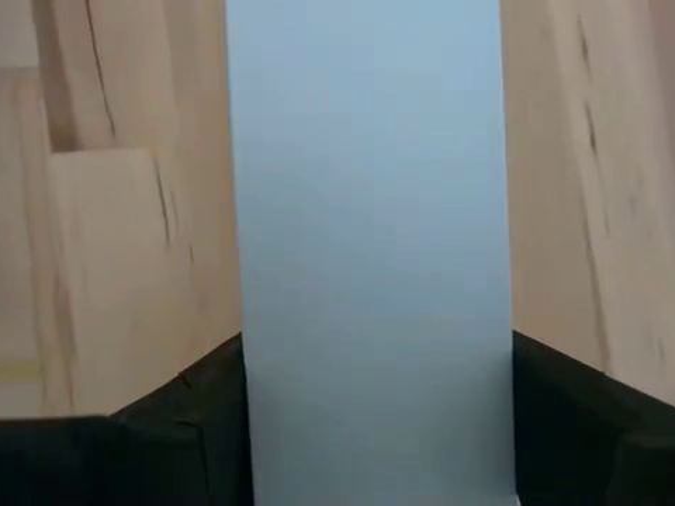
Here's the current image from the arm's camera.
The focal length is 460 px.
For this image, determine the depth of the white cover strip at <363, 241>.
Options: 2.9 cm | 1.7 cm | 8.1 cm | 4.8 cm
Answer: 8.1 cm
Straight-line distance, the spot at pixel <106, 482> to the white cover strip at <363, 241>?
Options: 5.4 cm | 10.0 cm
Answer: 5.4 cm
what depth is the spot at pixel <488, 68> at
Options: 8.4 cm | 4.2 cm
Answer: 8.4 cm
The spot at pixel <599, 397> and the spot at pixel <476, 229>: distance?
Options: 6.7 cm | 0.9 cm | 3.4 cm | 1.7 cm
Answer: 3.4 cm
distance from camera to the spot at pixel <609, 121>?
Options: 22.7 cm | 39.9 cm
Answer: 22.7 cm
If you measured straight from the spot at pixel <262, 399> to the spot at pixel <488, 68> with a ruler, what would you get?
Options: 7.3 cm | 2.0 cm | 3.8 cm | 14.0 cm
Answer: 7.3 cm
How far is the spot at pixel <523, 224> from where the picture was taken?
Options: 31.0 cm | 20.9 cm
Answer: 20.9 cm
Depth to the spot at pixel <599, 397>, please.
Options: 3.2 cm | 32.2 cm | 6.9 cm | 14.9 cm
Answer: 6.9 cm
